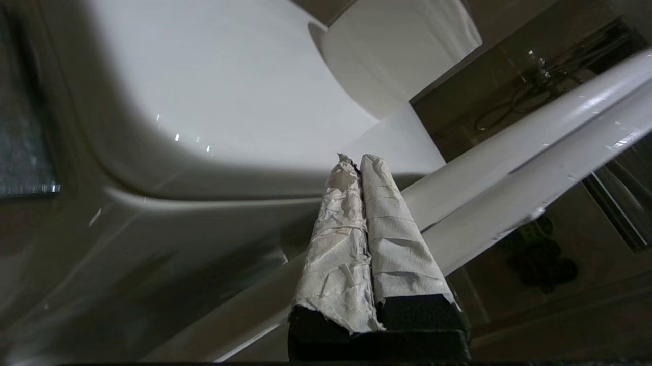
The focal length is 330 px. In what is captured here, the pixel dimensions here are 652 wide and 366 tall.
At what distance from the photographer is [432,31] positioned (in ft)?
0.743

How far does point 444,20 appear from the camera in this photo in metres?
0.219

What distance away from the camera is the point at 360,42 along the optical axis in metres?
0.246

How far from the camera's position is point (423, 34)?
23.0cm
